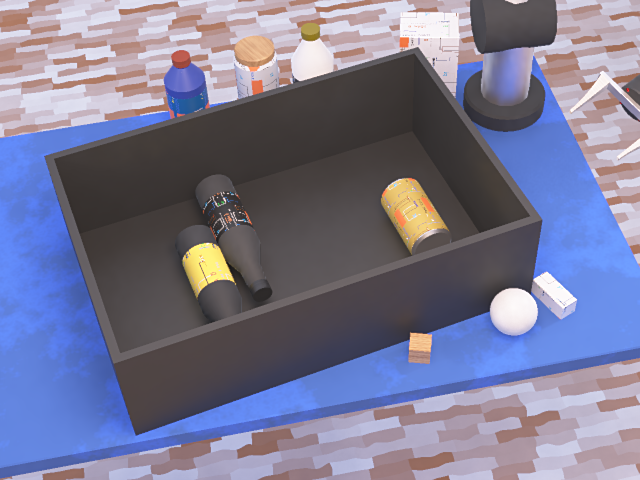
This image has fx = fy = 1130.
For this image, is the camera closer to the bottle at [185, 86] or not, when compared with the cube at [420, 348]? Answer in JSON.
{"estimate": false}
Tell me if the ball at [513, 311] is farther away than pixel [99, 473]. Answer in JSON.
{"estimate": false}
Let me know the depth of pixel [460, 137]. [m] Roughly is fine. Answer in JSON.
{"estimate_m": 1.7}
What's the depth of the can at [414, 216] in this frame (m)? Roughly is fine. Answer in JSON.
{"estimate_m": 1.7}
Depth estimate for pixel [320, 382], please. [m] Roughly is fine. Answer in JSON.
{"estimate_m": 1.6}
